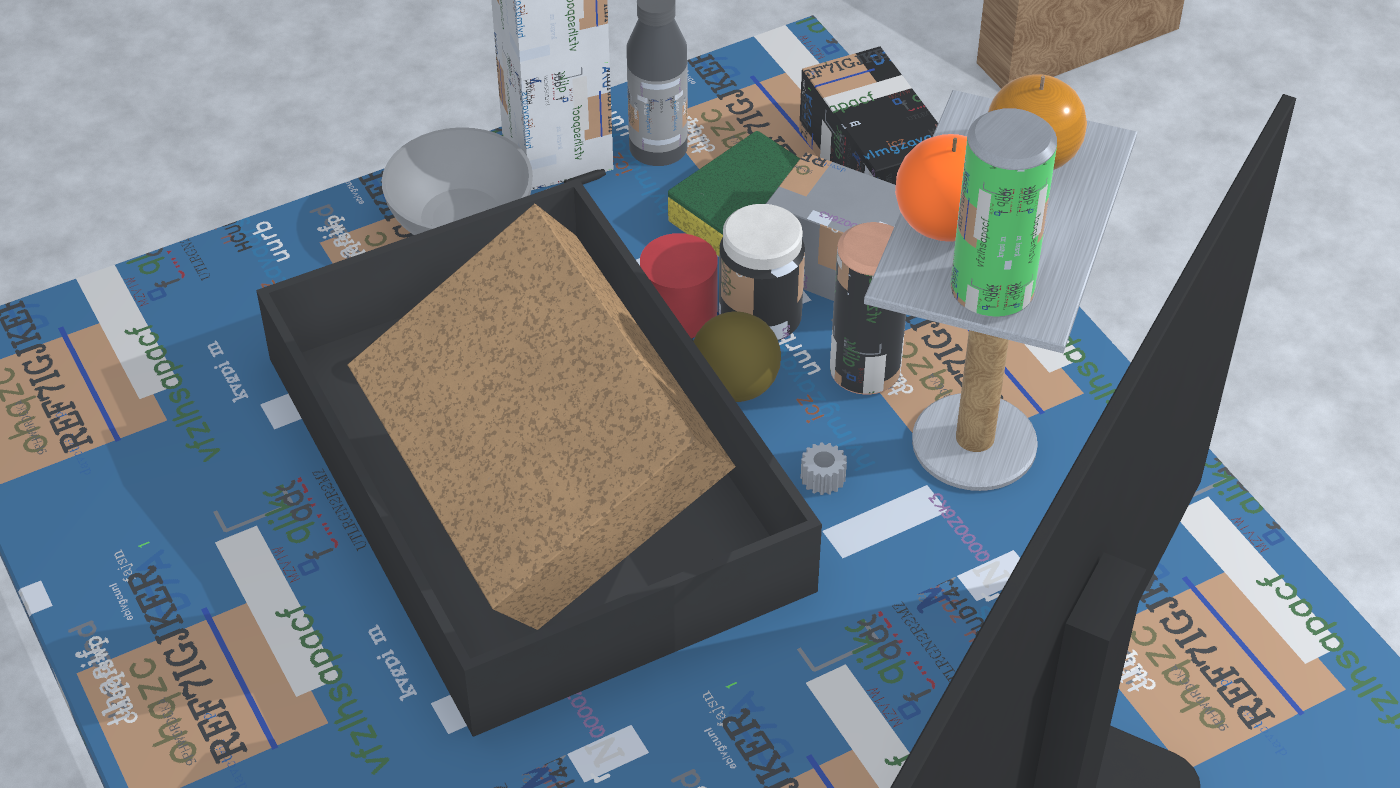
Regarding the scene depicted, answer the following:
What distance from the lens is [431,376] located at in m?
1.60

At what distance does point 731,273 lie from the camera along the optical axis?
1.74 metres

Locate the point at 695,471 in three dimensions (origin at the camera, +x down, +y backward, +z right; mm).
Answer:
(50, -1527, -3)

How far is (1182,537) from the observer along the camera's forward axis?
65.60 inches

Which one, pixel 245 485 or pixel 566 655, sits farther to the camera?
pixel 245 485

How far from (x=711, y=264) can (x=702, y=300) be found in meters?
0.03

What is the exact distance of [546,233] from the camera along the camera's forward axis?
159.8 centimetres

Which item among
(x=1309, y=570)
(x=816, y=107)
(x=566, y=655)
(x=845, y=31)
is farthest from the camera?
(x=845, y=31)

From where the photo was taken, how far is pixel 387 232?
1.87 meters

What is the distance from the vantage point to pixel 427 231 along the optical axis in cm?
176.4

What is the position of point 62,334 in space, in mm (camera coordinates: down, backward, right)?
(-45, -1796, -485)

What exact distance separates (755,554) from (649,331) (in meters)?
0.25

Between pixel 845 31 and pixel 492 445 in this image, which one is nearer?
pixel 492 445

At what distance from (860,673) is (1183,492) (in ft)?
0.81

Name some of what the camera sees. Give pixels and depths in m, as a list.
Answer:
- ball (740, 353): 1.703 m
- cylinder (684, 277): 1.759 m

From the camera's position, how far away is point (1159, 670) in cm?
159.0

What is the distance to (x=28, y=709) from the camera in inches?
101.60

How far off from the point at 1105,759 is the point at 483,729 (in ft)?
1.33
